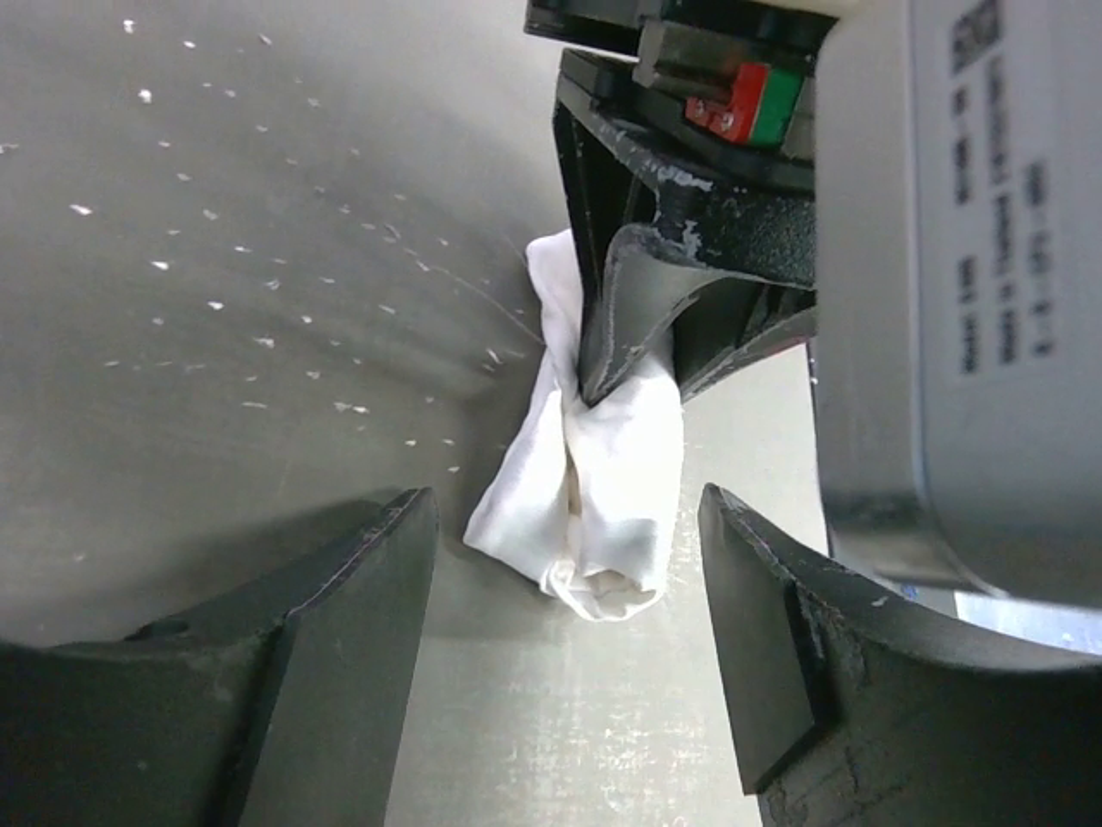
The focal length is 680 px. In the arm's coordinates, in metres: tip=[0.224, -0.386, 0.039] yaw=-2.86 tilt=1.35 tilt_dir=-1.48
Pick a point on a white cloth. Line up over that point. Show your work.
White cloth: pixel (579, 507)
Where the gripper would land: (522, 515)
Gap right in the image ~ 0.013 m
Gap up in the image ~ 0.002 m
Image right, in the arm's axes = (cos(yaw), sin(yaw)) = (cos(-2.86), sin(-2.86)) = (-0.961, -0.278)
Image up, in the arm's axes = (-sin(yaw), cos(yaw)) = (0.278, -0.961)
Move = gap right * image right + gap up * image up = 0.013 * (-0.961, -0.278) + 0.002 * (0.278, -0.961) = (-0.012, -0.006) m
Target = tip + move = (0.224, -0.386) + (-0.012, -0.006) = (0.212, -0.392) m
Distance to move = sqrt((-0.012)**2 + (-0.006)**2) = 0.013 m
Already lined up (within 0.02 m)? 0.013 < 0.02, so yes
